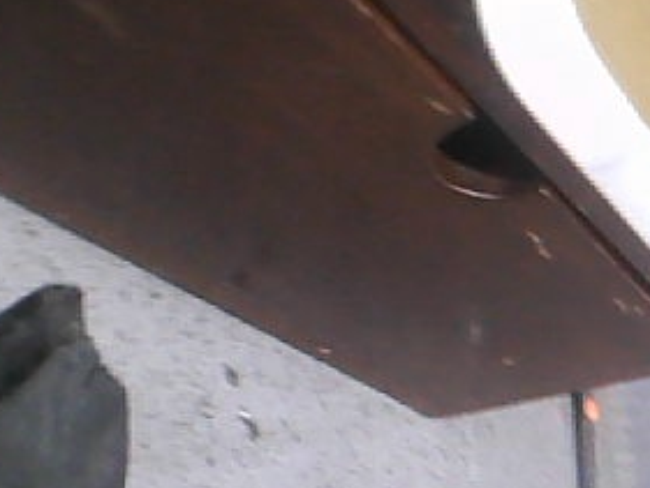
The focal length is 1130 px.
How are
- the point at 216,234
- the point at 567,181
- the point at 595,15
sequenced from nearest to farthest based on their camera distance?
the point at 595,15 < the point at 567,181 < the point at 216,234

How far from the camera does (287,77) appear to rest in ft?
0.760

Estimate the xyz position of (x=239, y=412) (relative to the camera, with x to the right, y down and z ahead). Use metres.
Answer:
(-0.024, 0.048, 0.342)

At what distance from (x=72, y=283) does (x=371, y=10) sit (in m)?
0.122

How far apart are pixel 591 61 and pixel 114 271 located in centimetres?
16.9

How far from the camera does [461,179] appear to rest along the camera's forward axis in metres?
0.267

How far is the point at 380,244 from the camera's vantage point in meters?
0.299

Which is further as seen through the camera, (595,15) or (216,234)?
(216,234)

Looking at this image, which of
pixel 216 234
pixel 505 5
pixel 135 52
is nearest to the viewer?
pixel 505 5

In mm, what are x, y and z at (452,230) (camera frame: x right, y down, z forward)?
(32, -3, 290)

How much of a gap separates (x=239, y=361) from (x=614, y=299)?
11.2 centimetres

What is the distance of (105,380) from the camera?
0.344 ft

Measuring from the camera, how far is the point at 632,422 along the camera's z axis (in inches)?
25.36

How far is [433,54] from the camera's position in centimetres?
22.4

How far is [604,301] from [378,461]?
0.113m

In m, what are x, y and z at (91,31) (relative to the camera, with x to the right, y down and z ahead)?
(-0.044, -0.041, 0.221)

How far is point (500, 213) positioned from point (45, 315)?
0.193 meters

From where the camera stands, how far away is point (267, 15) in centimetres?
21.4

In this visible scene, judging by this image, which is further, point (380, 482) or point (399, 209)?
point (380, 482)

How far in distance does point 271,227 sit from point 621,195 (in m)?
0.111

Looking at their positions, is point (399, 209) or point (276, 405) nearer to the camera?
point (399, 209)

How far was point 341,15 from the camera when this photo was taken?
213 mm

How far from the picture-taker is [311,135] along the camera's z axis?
251 millimetres
